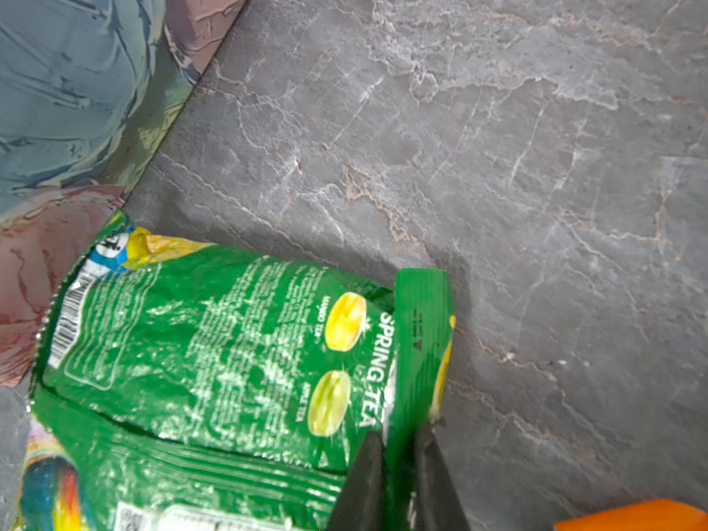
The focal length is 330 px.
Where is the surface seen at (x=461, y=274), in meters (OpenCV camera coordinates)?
(0.038, 0.003, 0.110)

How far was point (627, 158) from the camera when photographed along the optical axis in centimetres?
9.5

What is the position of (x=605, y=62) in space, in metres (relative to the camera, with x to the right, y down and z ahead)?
(0.083, -0.063, 0.100)

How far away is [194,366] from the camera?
0.108m

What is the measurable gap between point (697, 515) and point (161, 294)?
0.548 ft

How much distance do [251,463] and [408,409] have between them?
47 mm

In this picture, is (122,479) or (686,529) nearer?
(686,529)

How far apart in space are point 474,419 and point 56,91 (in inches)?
6.22

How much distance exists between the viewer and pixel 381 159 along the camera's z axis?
12.5 centimetres

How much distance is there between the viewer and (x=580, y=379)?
0.311 feet

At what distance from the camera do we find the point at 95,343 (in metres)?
0.121

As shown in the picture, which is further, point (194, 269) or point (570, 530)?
point (194, 269)

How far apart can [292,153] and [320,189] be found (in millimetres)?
20

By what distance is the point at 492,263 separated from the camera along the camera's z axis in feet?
0.351

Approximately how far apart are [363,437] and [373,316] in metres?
0.030

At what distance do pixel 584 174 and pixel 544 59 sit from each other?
1.61 inches

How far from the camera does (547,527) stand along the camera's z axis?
95 mm

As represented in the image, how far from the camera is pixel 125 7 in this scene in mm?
113

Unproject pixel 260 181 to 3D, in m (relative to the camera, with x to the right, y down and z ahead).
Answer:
(-0.037, -0.032, 0.142)

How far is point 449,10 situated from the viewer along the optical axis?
0.396 feet
